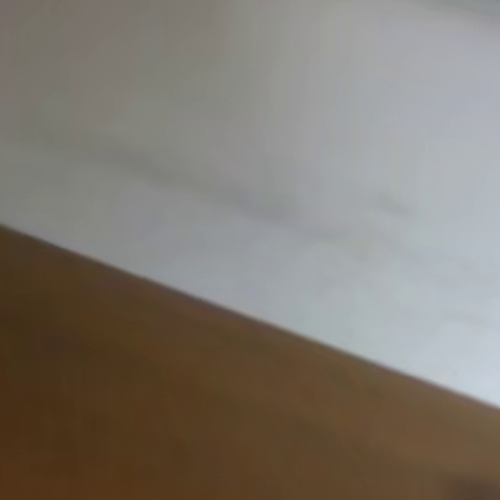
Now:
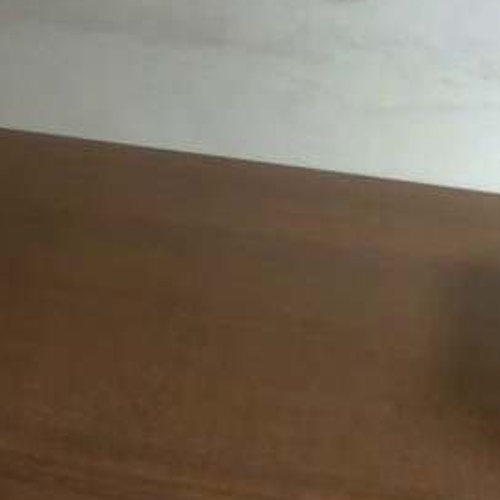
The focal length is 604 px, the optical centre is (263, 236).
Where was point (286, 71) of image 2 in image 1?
[331, 256]
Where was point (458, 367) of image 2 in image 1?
out of view
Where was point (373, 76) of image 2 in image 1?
[410, 279]
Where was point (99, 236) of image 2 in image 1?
[130, 377]
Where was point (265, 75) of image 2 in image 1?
[312, 255]
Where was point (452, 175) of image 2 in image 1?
[469, 384]
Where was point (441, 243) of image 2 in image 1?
[450, 455]
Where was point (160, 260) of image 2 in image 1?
[183, 415]
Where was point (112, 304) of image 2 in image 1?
[131, 453]
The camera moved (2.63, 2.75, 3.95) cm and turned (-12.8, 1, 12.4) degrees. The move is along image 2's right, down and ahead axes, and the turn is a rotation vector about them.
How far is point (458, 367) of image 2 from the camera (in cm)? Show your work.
Match in image 1: out of view, so can't triangulate
Estimated depth ≈ 37.5 cm
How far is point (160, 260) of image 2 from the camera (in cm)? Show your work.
Match in image 1: (183, 415)
Lens distortion: small
With the camera's turn undone = (183, 415) rotated by (12.8, -1, -12.4) degrees = (200, 290)
Parallax in x = 200 − 160 = 40 px
Pixels from centre = 200 − 263 = -63 px
Depth = (focal length × move right − pixels from centre × move ahead) ÷ parallax = (604 × 2.63 − (-63) × 3.95) ÷ 40 = (1588.52 − (-248.85)) ÷ 40 = 1837.37 ÷ 40 = 45.9 cm
